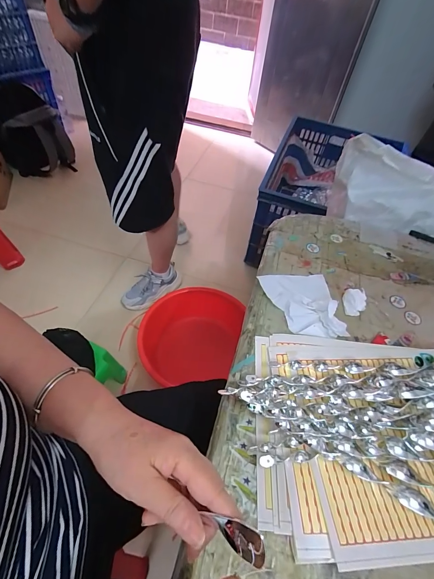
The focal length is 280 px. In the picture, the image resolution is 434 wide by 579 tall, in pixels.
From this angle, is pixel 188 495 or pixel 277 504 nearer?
pixel 188 495

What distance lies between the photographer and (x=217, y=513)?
8.01 inches

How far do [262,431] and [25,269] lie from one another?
1.392 metres

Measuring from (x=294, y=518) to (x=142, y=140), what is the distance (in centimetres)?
73.0

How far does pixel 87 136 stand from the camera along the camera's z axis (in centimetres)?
212.5

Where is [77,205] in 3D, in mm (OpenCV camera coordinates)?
(-771, -460, 1523)

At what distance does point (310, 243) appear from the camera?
0.564 metres

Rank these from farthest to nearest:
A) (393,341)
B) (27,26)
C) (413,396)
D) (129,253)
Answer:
1. (27,26)
2. (129,253)
3. (393,341)
4. (413,396)

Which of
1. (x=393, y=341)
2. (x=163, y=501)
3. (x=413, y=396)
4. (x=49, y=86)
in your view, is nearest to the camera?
(x=163, y=501)

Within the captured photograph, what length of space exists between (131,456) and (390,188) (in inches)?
27.33

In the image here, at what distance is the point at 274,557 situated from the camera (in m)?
0.271

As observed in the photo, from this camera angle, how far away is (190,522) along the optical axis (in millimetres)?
200

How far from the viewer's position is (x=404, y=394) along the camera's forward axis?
34.7 cm

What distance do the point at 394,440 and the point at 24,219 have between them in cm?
174.7

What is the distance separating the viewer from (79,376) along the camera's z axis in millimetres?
268

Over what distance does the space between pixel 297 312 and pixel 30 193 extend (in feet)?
5.744

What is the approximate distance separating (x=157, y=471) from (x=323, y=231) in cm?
54.1

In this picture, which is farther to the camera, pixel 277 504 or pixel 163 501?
pixel 277 504

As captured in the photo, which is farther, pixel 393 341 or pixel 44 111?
pixel 44 111

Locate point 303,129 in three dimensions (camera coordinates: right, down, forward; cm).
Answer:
(52.8, -97.7, 169.3)

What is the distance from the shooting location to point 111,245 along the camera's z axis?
1.402 m

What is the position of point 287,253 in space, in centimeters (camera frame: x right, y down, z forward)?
(13.7, -6.9, 53.8)

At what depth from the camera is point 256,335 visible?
417mm
